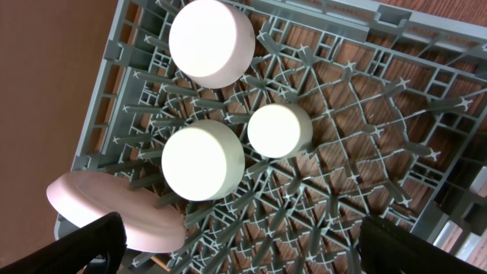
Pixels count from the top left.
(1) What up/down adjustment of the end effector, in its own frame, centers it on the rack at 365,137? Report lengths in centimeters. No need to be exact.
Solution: down: 7
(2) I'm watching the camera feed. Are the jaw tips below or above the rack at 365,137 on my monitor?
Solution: below
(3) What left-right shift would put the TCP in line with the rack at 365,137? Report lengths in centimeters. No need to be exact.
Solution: right: 16
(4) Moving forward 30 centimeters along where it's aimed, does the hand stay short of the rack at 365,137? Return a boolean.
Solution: false
